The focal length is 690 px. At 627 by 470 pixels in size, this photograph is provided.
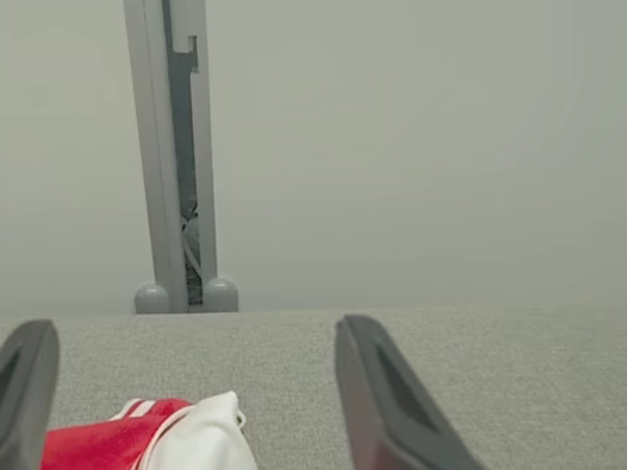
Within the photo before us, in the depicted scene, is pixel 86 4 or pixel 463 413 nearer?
pixel 463 413

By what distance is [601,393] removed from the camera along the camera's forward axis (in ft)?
1.285

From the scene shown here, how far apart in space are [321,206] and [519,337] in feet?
1.081

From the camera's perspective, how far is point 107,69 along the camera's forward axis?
652 millimetres

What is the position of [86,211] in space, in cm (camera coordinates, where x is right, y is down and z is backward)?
(-24.1, -2.5, -70.6)

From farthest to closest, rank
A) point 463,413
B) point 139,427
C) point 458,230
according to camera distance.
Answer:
point 458,230 > point 463,413 > point 139,427

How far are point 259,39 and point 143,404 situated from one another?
43.8 cm

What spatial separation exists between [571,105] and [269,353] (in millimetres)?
455

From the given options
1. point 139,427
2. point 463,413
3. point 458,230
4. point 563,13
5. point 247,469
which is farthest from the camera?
point 458,230

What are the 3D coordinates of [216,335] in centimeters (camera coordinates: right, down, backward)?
(-6.3, 6.4, -43.4)

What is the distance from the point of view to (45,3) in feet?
2.037

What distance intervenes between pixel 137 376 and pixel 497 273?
511 millimetres

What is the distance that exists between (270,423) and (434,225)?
1.502 feet

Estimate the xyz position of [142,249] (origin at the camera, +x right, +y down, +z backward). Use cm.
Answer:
(-18.7, 1.5, -73.2)

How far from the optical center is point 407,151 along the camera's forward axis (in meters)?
0.726

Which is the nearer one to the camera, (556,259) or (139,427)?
(139,427)

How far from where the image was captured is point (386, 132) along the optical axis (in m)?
0.716

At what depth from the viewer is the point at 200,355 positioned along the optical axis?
40.6 centimetres

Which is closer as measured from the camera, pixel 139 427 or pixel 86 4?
pixel 139 427

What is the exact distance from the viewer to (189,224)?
0.741m

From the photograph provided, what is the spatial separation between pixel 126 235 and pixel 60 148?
0.115 metres

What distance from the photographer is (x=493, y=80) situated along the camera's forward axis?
706mm

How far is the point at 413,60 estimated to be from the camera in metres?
0.689
